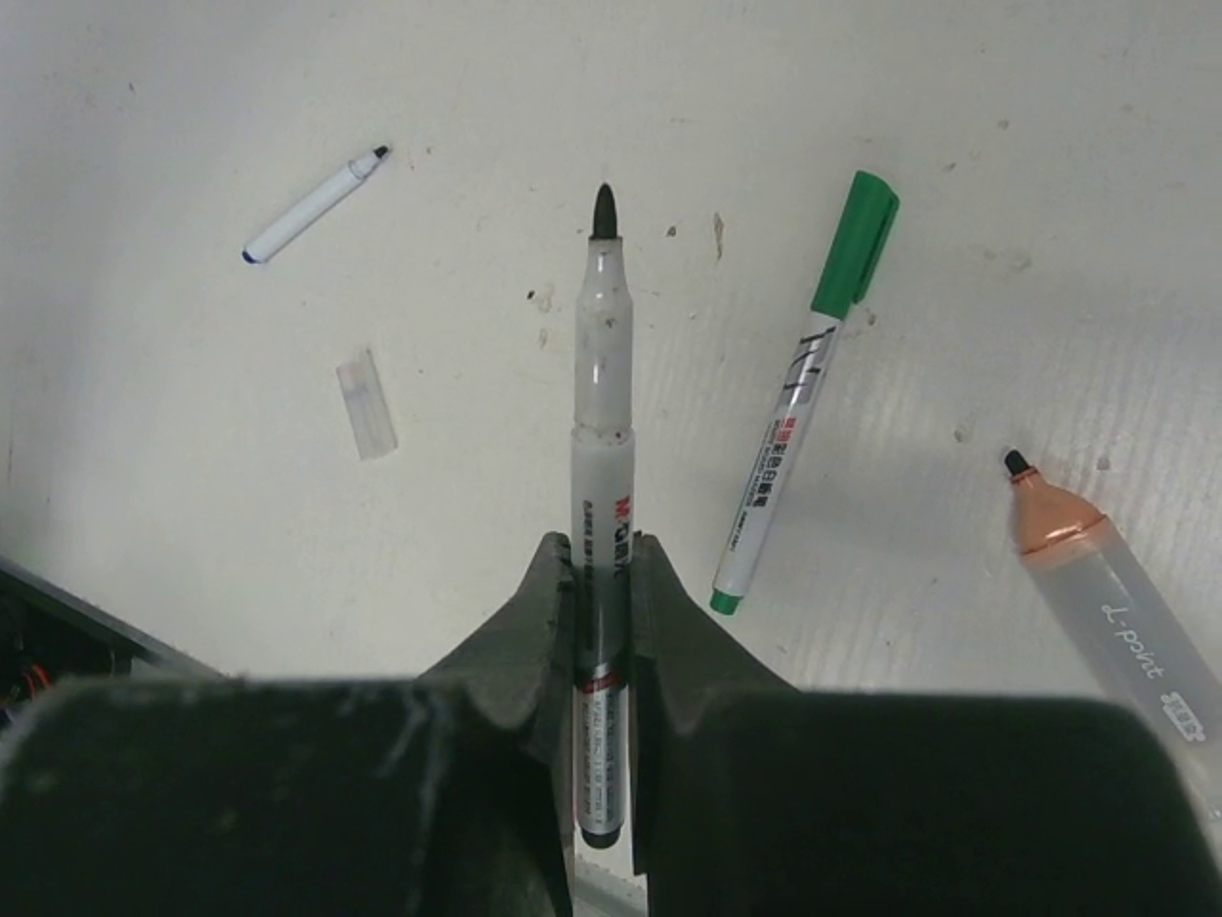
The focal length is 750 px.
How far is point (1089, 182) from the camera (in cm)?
19.8
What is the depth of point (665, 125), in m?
0.248
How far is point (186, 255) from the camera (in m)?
0.354
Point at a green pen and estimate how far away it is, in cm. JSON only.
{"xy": [871, 205], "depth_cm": 21.3}
